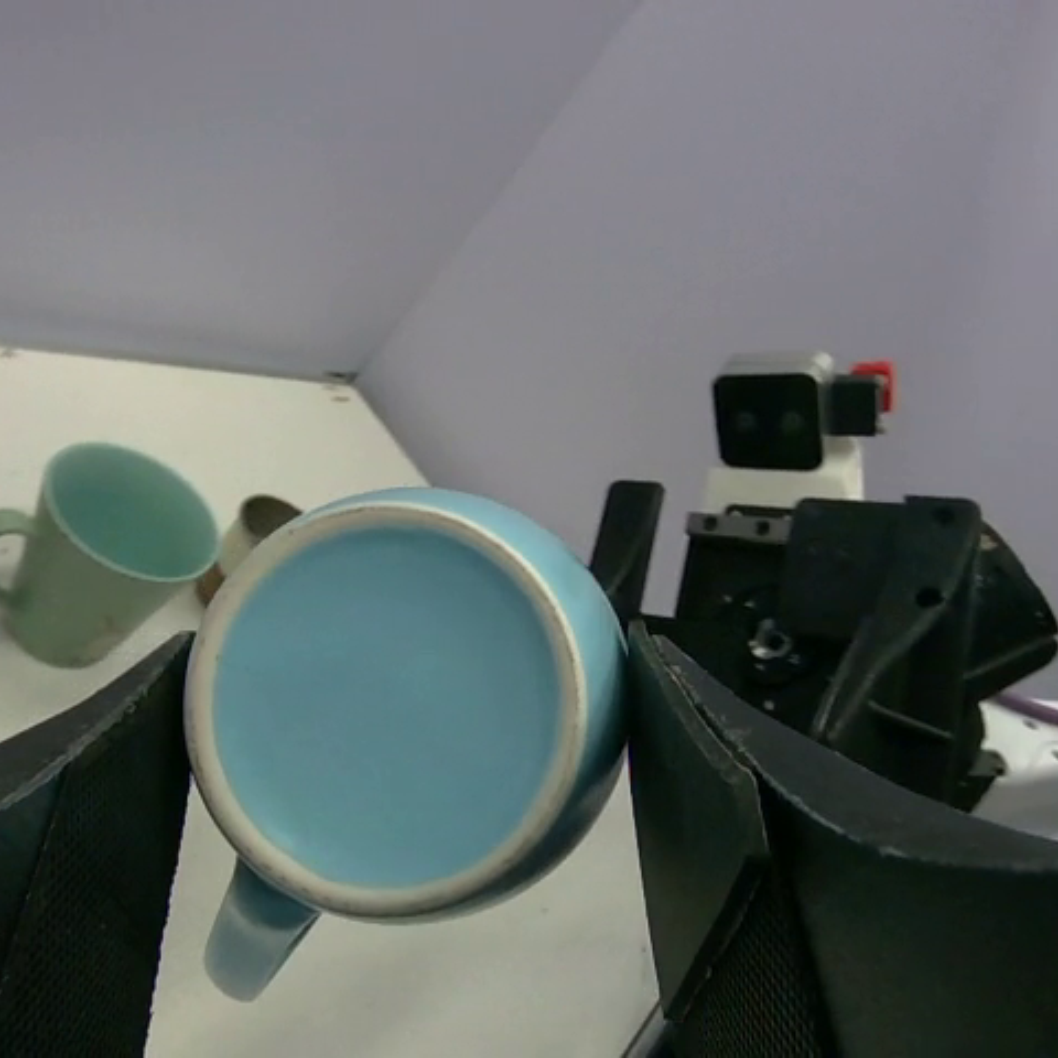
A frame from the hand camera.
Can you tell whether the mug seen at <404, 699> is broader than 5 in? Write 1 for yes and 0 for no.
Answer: 0
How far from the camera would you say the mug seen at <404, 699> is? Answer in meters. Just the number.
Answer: 0.121
